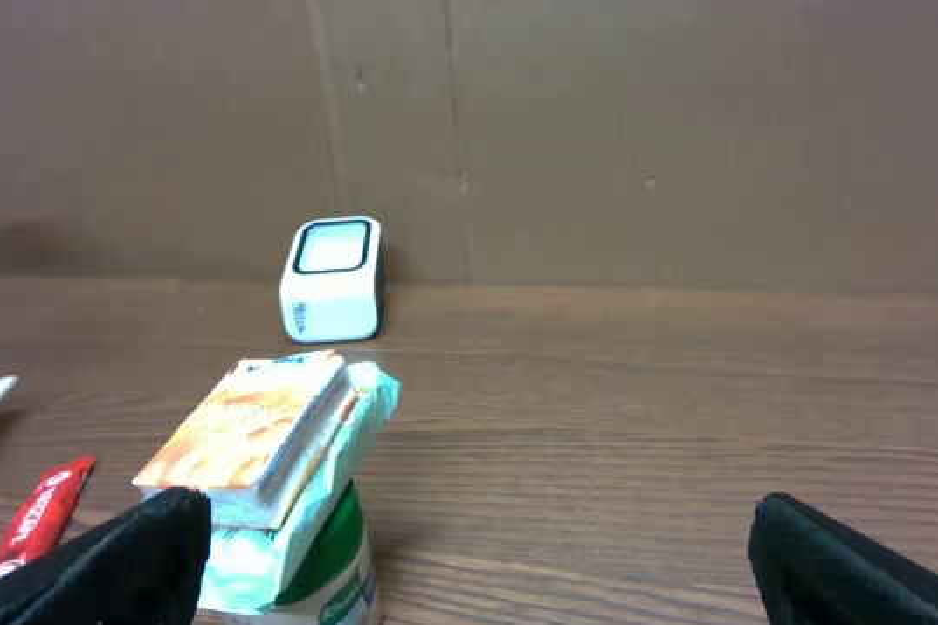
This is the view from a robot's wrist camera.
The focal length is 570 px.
State the distance between the gripper fingertips and the small red sachet at pixel (35,531).
[a] 36.7 centimeters
[b] 151.3 centimeters
[c] 74.6 centimeters
[d] 18.1 centimeters

a

